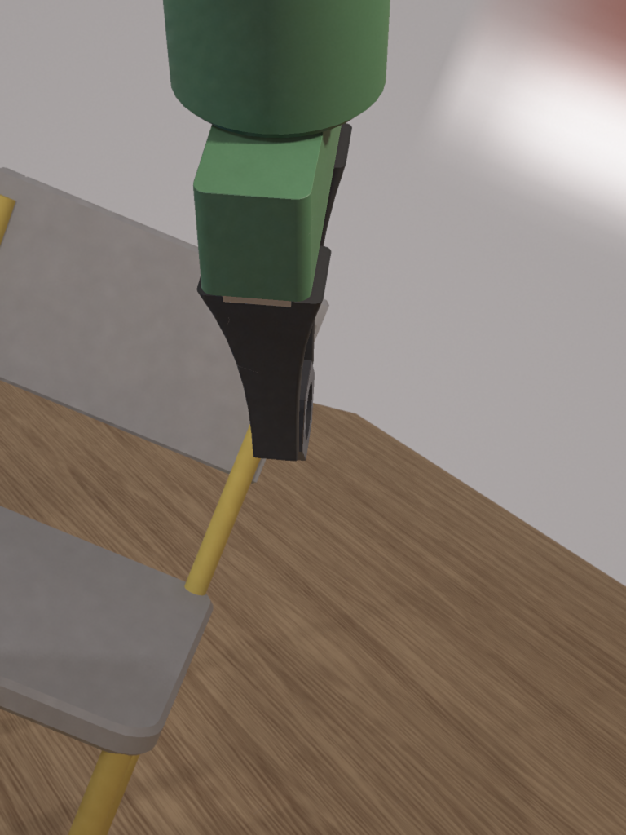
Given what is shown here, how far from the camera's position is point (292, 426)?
1.235 ft

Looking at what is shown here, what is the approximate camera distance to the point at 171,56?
300 millimetres

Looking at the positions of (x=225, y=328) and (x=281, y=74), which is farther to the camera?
(x=225, y=328)

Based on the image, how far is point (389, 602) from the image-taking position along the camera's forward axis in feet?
10.670

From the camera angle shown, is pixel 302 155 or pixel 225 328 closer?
pixel 302 155

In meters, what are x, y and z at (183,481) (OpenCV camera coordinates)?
(-0.394, 0.195, 3.582)

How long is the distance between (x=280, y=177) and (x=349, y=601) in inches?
113.78

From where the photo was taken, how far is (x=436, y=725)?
256.2cm

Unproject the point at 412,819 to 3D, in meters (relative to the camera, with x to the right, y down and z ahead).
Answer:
(0.178, 0.722, 2.113)

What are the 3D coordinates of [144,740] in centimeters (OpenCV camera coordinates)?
(-15.3, 29.4, 107.0)

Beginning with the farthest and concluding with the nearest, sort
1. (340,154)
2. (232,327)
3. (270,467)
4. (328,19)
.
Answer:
1. (270,467)
2. (340,154)
3. (232,327)
4. (328,19)

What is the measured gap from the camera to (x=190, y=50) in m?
0.289

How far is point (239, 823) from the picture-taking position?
1.873 meters

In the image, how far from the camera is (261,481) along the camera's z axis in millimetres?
3945

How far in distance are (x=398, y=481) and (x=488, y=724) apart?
2166 mm

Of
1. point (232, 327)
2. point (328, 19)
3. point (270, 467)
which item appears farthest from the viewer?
point (270, 467)

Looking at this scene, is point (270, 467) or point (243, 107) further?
point (270, 467)

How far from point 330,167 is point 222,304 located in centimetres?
5.2

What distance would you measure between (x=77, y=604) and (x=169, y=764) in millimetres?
787

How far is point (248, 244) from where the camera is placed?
294 millimetres

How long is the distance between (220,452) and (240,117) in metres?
1.131

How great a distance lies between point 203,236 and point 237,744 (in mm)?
1936

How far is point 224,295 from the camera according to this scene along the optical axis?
30.7cm
